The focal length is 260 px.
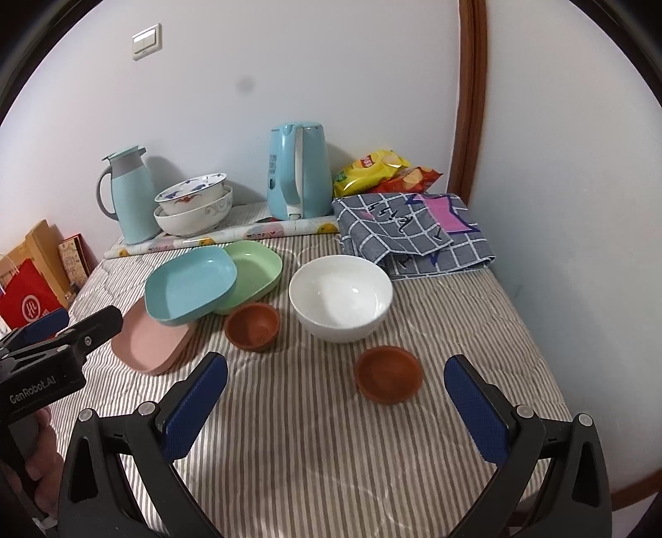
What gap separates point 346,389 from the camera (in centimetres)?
26.2

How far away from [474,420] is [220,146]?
0.679 metres

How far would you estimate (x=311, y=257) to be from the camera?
0.440 m

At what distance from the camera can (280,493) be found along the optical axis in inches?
6.86

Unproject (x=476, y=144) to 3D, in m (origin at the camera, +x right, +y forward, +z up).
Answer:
(0.367, 0.520, 0.358)

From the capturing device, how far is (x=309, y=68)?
43.0 cm

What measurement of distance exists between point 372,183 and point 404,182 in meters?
0.074

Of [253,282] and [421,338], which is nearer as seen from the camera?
[421,338]

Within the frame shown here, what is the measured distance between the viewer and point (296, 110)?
0.496 metres

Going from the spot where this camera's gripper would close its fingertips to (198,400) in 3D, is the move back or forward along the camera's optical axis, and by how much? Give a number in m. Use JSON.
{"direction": "back", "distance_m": 0.051}

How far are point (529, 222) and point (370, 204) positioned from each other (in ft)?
1.120

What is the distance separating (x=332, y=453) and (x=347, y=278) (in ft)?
0.724

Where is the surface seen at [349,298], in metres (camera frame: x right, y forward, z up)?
(0.018, 0.342, -0.023)

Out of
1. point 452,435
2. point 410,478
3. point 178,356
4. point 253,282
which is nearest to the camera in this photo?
point 410,478

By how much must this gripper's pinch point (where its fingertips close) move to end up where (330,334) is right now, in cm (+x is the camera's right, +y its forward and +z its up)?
(-0.7, 13.6, -1.9)

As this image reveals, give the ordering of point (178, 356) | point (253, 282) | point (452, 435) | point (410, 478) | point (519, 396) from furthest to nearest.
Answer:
point (253, 282) > point (178, 356) > point (519, 396) > point (452, 435) > point (410, 478)

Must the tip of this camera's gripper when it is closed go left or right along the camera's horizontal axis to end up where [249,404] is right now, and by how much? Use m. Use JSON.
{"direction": "left", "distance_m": 0.096}

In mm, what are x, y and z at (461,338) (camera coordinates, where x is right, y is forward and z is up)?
(169, 308, -76)

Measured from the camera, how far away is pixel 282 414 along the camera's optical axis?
238 mm

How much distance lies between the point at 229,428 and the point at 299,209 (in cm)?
40.2

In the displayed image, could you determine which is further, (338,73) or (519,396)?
(338,73)

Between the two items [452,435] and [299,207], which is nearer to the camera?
[452,435]

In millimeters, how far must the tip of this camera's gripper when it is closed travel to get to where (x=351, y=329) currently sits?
128

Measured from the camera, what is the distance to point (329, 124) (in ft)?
1.732

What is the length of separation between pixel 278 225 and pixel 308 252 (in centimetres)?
8.5

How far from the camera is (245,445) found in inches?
8.24

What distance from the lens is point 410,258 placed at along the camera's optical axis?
1.351ft
